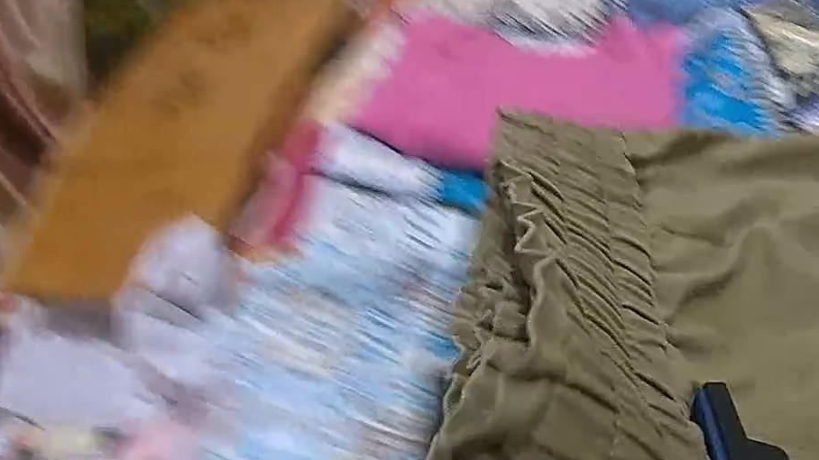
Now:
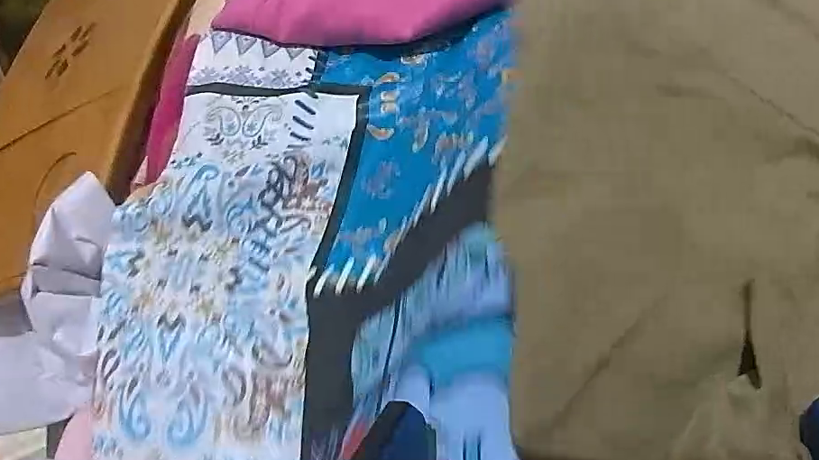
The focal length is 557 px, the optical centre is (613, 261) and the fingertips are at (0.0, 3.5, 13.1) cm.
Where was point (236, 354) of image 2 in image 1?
[358, 410]
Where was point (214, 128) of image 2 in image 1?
[339, 215]
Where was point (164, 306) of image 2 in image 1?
[291, 357]
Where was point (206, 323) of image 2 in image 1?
[329, 379]
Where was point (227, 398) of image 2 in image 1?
[346, 443]
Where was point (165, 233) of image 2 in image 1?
[297, 297]
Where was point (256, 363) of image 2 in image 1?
[377, 421]
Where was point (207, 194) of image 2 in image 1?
[334, 272]
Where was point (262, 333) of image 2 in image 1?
[383, 398]
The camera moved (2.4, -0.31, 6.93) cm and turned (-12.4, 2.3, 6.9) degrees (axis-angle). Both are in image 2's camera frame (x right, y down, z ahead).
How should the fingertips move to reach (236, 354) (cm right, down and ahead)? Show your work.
Match in image 1: (358, 410)
Lens distortion: too large to triangulate
Estimated depth ≈ 19.3 cm
Right of the camera ≈ -15.9 cm
Down from the camera ≈ 3.9 cm
Offset = (right, down, depth) - fingertips = (-15.9, 3.9, 19.3) - (0.0, 3.5, 13.1) = (-15.9, 0.4, 6.2) cm
Between the fingers? no
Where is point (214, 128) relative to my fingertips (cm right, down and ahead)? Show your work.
Match in image 1: (339, 215)
Lens distortion: too large to triangulate
Estimated depth ≈ 24.1 cm
Right of the camera ≈ -22.0 cm
Down from the camera ≈ -7.3 cm
Offset = (right, down, depth) - fingertips = (-22.0, -7.3, 24.1) - (0.0, 3.5, 13.1) = (-22.0, -10.8, 11.0) cm
Between the fingers? no
